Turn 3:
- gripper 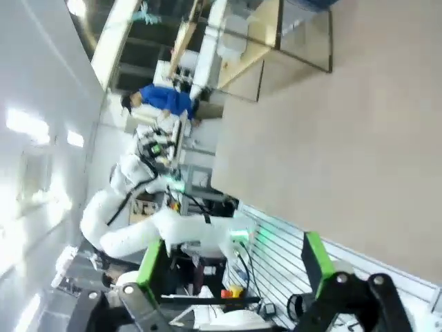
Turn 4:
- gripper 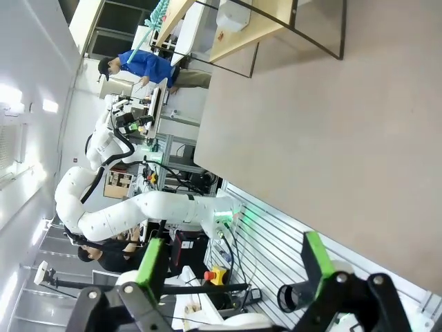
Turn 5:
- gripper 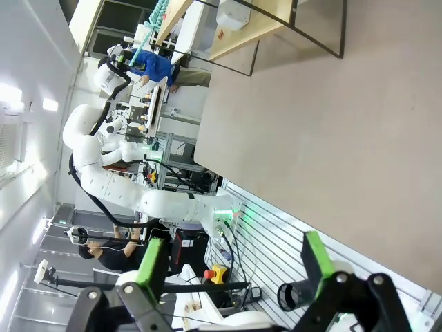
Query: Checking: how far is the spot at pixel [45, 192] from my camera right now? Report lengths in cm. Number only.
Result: 433.3
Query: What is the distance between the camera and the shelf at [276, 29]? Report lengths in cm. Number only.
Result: 42.8
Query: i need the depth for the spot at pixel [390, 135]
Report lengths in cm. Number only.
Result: 35.5
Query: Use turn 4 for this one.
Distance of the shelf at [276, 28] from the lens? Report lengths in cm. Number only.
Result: 42.7
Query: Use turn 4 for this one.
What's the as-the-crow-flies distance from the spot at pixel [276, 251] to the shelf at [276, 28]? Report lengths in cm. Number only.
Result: 66.5
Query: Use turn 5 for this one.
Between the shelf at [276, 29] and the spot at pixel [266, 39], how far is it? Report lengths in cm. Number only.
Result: 36.1
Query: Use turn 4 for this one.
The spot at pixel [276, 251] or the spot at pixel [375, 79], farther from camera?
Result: spot at pixel [276, 251]
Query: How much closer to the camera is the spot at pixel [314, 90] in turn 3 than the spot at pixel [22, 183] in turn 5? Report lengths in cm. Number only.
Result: 230.1
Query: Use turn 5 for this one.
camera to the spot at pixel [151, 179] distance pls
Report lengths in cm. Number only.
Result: 250.8
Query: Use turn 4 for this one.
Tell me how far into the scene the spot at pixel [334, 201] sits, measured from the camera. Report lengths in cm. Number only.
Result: 45.4
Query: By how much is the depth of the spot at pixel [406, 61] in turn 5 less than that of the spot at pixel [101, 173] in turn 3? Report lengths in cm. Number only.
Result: 543.4
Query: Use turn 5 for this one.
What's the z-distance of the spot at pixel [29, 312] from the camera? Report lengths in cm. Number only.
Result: 205.9
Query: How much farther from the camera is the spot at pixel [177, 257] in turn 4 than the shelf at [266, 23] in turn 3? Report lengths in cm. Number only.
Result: 169.5
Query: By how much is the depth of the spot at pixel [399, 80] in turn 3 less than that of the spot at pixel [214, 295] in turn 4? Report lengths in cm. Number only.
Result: 67.4
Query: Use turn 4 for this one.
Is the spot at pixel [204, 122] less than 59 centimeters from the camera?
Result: no
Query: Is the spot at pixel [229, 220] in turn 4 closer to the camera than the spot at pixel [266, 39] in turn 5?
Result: no
